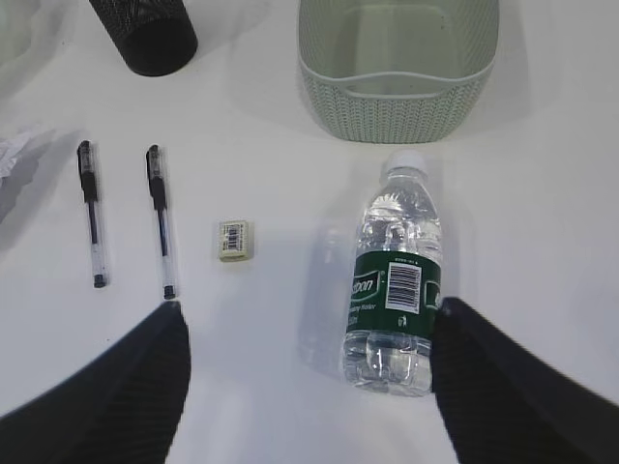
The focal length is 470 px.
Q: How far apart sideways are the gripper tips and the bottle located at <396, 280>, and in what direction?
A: 6.0 cm to the right
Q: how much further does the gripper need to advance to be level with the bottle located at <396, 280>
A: 15.8 cm
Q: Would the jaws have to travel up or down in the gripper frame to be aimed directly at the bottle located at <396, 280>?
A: down
